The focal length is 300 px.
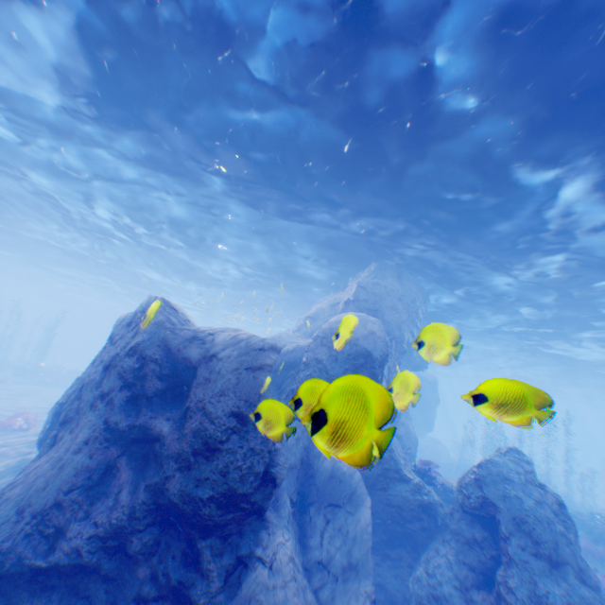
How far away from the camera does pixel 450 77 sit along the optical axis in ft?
22.1

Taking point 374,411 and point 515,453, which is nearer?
point 374,411

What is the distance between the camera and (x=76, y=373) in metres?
35.1

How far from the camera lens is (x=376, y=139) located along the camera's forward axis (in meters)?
8.77

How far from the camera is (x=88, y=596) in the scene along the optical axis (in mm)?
5254

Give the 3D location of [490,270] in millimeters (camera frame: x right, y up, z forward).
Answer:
(9091, 1534, 14656)

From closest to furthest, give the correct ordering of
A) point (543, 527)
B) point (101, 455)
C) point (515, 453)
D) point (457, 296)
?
point (101, 455)
point (543, 527)
point (515, 453)
point (457, 296)

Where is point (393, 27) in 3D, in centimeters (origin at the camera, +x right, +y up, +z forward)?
(184, 554, 610)

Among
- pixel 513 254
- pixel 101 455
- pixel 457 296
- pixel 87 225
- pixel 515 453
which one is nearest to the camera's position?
pixel 101 455

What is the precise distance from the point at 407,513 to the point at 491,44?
12180 mm

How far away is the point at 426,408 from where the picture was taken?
105 ft

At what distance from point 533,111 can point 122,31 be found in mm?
10002

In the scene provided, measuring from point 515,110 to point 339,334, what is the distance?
733 cm

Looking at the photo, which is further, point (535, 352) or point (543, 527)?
point (535, 352)

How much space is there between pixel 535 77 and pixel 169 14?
318 inches

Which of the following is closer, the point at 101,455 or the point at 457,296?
the point at 101,455

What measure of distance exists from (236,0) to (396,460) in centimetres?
1276

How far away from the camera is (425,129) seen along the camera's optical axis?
8133mm

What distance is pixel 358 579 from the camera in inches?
273

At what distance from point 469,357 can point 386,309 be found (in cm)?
2664

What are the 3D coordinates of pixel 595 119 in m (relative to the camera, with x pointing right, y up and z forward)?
(6.73, 4.21, 6.96)

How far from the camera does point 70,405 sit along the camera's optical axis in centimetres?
804

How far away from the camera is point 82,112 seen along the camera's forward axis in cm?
1025
